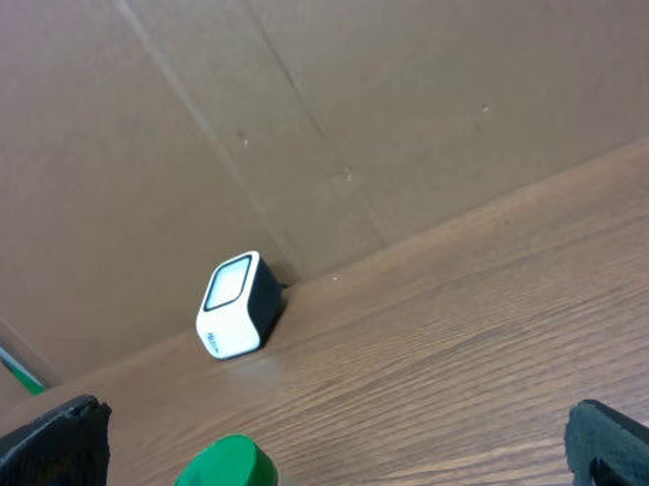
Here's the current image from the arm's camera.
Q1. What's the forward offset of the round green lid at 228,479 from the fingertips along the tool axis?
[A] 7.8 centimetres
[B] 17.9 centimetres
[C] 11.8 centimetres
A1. [C] 11.8 centimetres

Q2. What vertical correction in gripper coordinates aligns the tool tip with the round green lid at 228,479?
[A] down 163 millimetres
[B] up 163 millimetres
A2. [A] down 163 millimetres

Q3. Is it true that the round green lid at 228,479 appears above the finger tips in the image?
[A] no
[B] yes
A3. [A] no

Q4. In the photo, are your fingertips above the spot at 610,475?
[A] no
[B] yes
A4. [B] yes

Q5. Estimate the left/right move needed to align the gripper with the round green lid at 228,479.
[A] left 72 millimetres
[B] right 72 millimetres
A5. [A] left 72 millimetres

